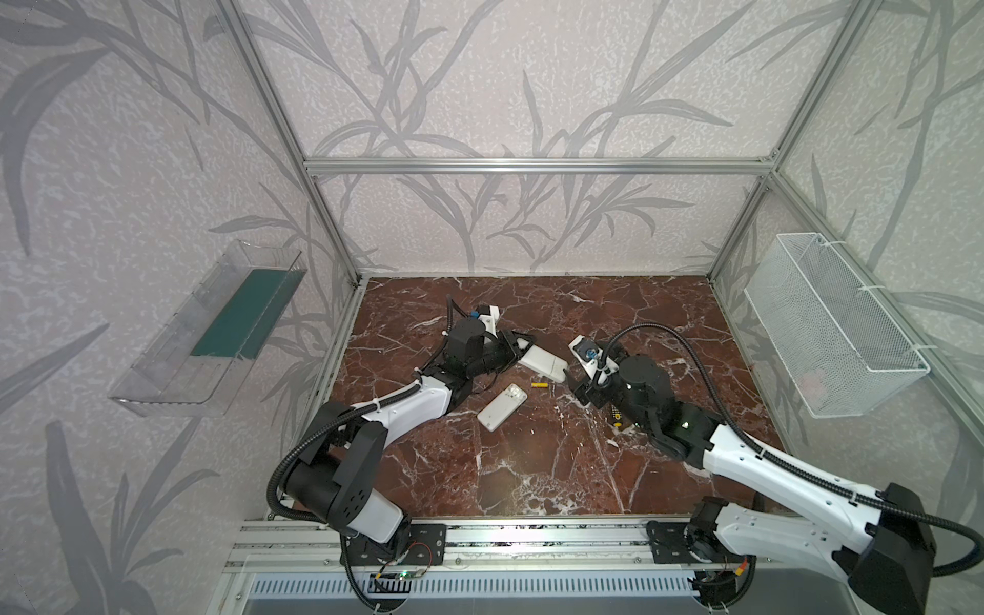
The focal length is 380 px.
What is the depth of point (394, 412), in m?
0.522
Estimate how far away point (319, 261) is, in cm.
108.8
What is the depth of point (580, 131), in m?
0.932
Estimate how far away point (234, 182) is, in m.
0.770
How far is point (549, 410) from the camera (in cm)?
94.7
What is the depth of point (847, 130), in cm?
78.7
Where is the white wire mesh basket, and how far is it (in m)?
(845, 353), 0.638 m
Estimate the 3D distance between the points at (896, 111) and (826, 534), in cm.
73.9
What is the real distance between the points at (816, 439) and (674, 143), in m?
0.791
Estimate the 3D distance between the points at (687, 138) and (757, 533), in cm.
85.7
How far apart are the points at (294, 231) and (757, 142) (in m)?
1.199
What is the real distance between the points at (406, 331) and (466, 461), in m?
0.431
